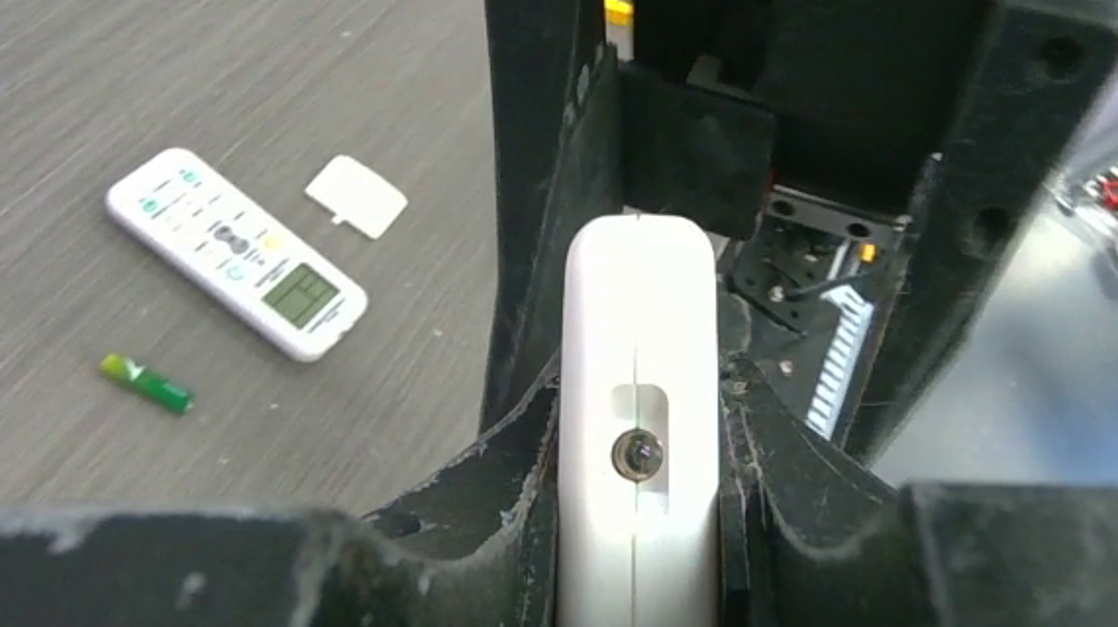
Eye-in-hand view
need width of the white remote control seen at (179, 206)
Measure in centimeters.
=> Roughly 5 cm
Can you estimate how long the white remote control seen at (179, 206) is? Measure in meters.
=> Roughly 0.13 m
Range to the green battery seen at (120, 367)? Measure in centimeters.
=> Roughly 40 cm
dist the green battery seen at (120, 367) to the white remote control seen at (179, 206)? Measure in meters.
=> Roughly 0.08 m
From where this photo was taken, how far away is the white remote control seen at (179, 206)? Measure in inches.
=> Roughly 17 in
